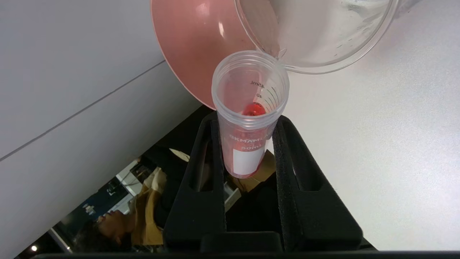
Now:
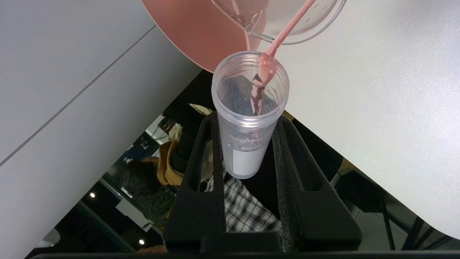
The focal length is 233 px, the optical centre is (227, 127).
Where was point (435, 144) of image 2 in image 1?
[425, 195]
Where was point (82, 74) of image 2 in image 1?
[80, 98]
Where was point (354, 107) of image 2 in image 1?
[348, 154]
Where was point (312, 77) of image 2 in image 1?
[309, 123]
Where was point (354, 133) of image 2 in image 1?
[345, 182]
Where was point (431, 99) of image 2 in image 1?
[421, 149]
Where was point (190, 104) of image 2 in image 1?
[171, 149]
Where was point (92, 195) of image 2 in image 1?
[33, 248]
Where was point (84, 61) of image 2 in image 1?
[86, 85]
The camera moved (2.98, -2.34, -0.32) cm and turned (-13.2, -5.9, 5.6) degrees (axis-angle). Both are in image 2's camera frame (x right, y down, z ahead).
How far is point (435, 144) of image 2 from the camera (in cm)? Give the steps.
In image 1: (425, 195)
Lens distortion: small
Corrected for the turn = (425, 195) rotated by (13.2, 5.9, -5.6) degrees = (466, 122)
Disparity in x = 466 − 435 = 31 px
Pixels from centre = 466 − 227 = 239 px
Depth = (focal length × move right − pixels from centre × move ahead) ÷ disparity = (233 × 2.98 − 239 × (-0.32)) ÷ 31 = (694.34 − (-76.48)) ÷ 31 = 770.82 ÷ 31 = 24.9 cm
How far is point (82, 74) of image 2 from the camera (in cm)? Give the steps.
In image 1: (80, 98)
Lens distortion: small
Corrected for the turn = (80, 98) rotated by (13.2, 5.9, -5.6) degrees = (101, 58)
Disparity in x = 101 − 82 = 19 px
Pixels from centre = 101 − 227 = -126 px
Depth = (focal length × move right − pixels from centre × move ahead) ÷ disparity = (233 × 2.98 − (-126) × (-0.32)) ÷ 19 = (694.34 − 40.32) ÷ 19 = 654.02 ÷ 19 = 34.4 cm
